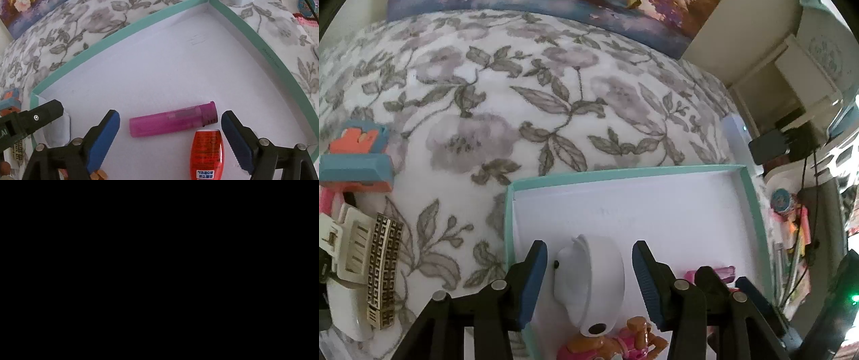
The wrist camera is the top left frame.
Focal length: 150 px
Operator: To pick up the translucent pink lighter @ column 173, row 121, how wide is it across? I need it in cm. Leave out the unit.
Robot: 2.0
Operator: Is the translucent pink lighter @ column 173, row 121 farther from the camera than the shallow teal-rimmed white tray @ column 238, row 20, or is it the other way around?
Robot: shallow teal-rimmed white tray
